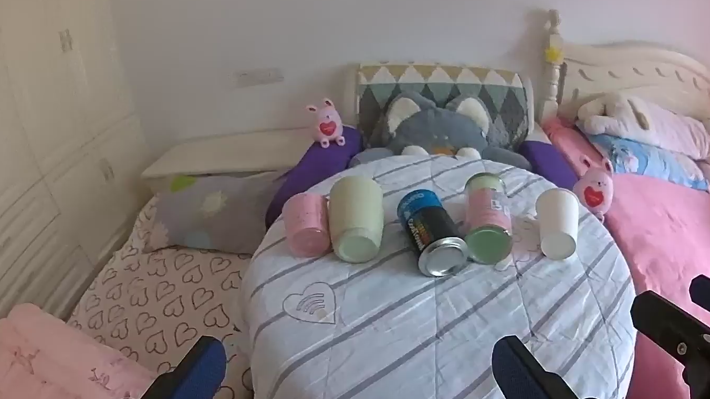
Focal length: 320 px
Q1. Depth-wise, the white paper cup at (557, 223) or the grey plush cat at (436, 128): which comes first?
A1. the white paper cup

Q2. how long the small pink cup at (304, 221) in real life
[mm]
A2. 89 mm

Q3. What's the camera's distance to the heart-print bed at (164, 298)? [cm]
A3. 97.7 cm

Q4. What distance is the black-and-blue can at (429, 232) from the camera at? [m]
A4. 0.372 m

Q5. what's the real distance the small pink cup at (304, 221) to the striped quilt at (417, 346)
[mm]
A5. 211 mm

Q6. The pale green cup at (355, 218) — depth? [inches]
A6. 15.8 in

